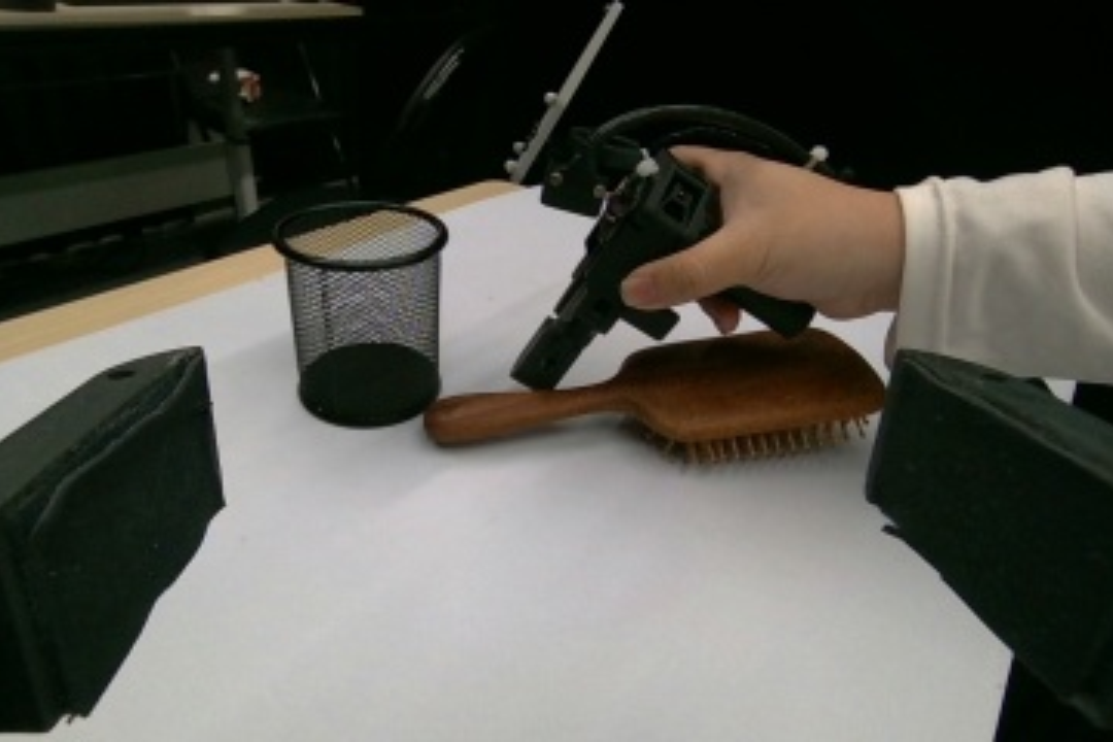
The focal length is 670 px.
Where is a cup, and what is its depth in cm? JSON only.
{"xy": [366, 375], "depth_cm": 35.3}
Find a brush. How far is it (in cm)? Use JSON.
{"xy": [752, 394], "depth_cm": 34.8}
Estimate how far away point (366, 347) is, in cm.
34.3
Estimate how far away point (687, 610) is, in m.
0.277
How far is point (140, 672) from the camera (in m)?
0.242
